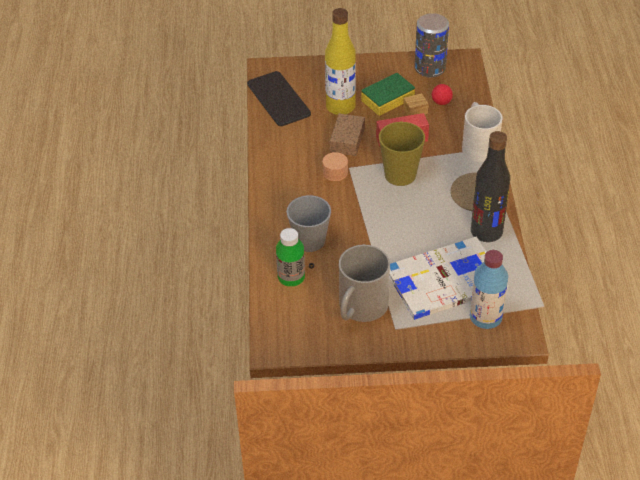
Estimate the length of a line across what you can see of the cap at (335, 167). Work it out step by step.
Actual span ≈ 5.6 cm
Edge pixels: (335, 152), (335, 180)
Span in the image = 180 - 152 = 28 px
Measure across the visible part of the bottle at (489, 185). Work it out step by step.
Actual span ≈ 5.7 cm
Edge pixels: (475, 184), (508, 188)
Span in the image = sqrt((508 - 475)^2 + (188 - 184)^2) = 33 px
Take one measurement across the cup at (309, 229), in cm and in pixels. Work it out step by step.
Actual span ≈ 10.0 cm
Edge pixels: (309, 196), (309, 251)
Span in the image = 251 - 196 = 55 px
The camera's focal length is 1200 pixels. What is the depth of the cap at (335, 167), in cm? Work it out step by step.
Depth = focal length * actual span / span in the image = 1200 * 5.6 / 28 = 240.0 cm
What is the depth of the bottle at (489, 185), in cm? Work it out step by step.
Depth = focal length * actual span / span in the image = 1200 * 5.7 / 33 = 207.3 cm
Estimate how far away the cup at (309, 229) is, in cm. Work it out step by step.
Depth = focal length * actual span / span in the image = 1200 * 10.0 / 55 = 218.2 cm
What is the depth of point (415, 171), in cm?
227.4
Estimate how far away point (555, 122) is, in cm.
350.8
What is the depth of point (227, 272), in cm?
313.0
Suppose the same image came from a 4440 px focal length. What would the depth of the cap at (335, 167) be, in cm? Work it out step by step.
Depth = focal length * actual span / span in the image = 4440 * 5.6 / 28 = 888.0 cm
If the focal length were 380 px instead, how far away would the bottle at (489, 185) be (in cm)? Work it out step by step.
Depth = focal length * actual span / span in the image = 380 * 5.7 / 33 = 65.6 cm
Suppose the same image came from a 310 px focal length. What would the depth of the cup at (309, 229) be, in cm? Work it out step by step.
Depth = focal length * actual span / span in the image = 310 * 10.0 / 55 = 56.4 cm
